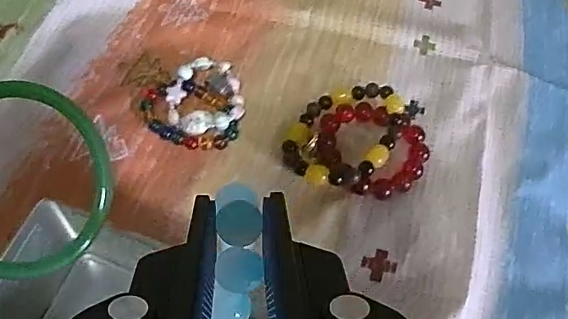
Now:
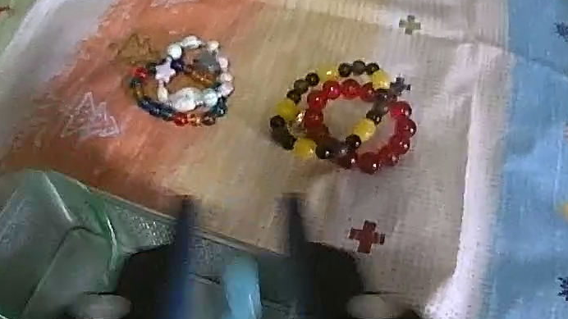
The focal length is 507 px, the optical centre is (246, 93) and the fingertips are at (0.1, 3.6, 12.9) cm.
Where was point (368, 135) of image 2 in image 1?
[382, 161]
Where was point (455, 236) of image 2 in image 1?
[468, 264]
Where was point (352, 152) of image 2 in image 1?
[365, 179]
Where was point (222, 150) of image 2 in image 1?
[233, 176]
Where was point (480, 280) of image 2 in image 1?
[491, 309]
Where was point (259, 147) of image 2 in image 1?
[271, 172]
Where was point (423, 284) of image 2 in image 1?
[434, 314]
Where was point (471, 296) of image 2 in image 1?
out of view
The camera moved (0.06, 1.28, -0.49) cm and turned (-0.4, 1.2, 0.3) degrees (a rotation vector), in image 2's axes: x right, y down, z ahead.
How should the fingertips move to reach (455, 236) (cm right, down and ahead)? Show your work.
Match in image 1: (468, 264)
Lens distortion: too large to triangulate
Estimated depth ≈ 26.4 cm
Right of the camera ≈ 12.0 cm
Down from the camera ≈ 8.2 cm
From the fingertips = (right, down, depth) - fingertips = (12.0, 8.2, 26.4) - (0.1, 3.6, 12.9) = (11.9, 4.6, 13.5) cm
Between the fingers? no
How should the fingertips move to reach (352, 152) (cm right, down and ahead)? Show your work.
Match in image 1: (365, 179)
Lens distortion: small
With the camera's turn undone = (365, 179) rotated by (0.4, -1.2, -0.3) degrees = (354, 174)
Disparity in y = 174 - 152 = 22 px
Pixels from centre = 174 - 93 = 81 px
Depth = (focal length × move down - pixels from centre × move ahead) / disparity = (507 × 1.28 - 81 × (-0.49)) / 22 = (648.96 - (-39.69)) / 22 = 688.65 / 22 = 31.3 cm
Right of the camera ≈ 6.7 cm
Down from the camera ≈ 3.8 cm
From the fingertips = (right, down, depth) - fingertips = (6.7, 3.8, 31.3) - (0.1, 3.6, 12.9) = (6.6, 0.2, 18.4) cm
Between the fingers? no
